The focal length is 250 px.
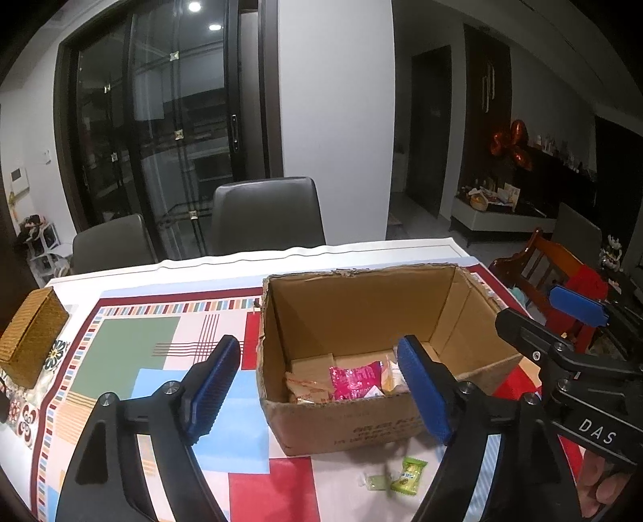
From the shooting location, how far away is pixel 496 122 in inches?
63.42

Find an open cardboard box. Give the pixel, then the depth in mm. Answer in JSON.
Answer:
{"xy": [361, 425], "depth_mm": 165}

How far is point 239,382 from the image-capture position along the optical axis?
30.3 cm

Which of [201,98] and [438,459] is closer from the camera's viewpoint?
[438,459]

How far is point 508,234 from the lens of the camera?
2.066 metres

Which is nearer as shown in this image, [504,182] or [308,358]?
[308,358]

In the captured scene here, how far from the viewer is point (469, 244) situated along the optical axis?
6.784 feet

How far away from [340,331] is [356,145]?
3.653 feet

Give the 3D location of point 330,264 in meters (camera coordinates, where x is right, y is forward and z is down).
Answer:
(0.027, 0.541, -0.019)

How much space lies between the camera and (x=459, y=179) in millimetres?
2035

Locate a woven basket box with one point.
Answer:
(29, 335)

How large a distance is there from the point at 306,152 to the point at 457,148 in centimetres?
178.1

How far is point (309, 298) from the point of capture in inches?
10.55

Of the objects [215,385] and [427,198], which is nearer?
[215,385]

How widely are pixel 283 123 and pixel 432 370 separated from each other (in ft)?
4.036

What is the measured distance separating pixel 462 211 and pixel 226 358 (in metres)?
2.462

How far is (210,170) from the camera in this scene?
1.211m

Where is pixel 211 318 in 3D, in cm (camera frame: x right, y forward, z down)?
(-18.9, 40.6, 8.1)

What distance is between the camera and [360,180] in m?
1.247
